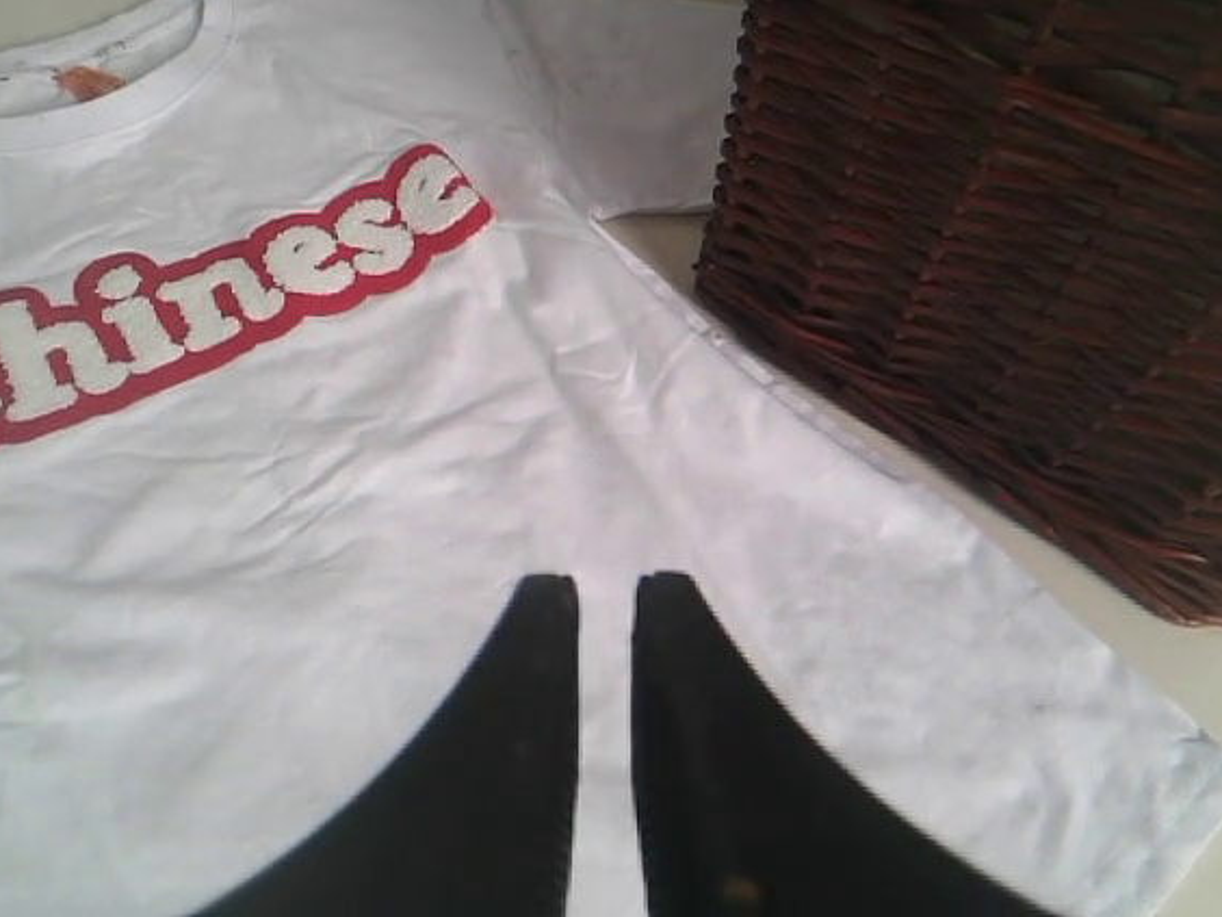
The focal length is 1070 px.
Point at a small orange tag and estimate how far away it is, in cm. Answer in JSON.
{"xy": [89, 83], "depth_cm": 57.9}
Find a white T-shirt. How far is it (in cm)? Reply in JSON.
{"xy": [291, 363], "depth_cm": 48.9}
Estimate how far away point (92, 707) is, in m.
0.40
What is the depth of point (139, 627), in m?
0.42
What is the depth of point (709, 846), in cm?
6.8
